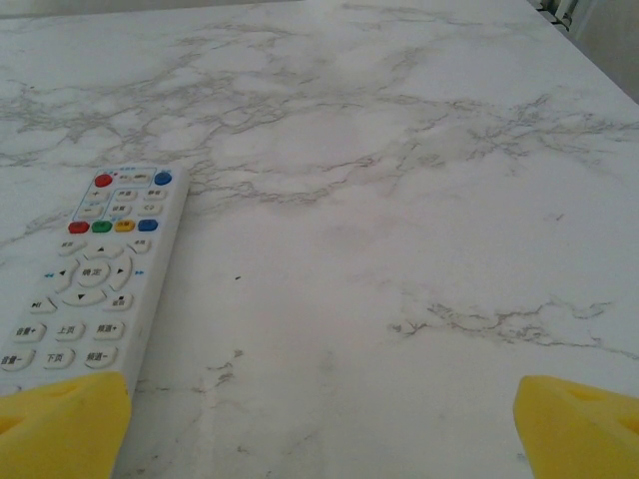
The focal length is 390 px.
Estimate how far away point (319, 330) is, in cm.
16.6
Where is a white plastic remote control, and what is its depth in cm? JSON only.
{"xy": [85, 321], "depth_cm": 14.5}
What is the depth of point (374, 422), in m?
0.144
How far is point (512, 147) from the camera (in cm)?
23.8
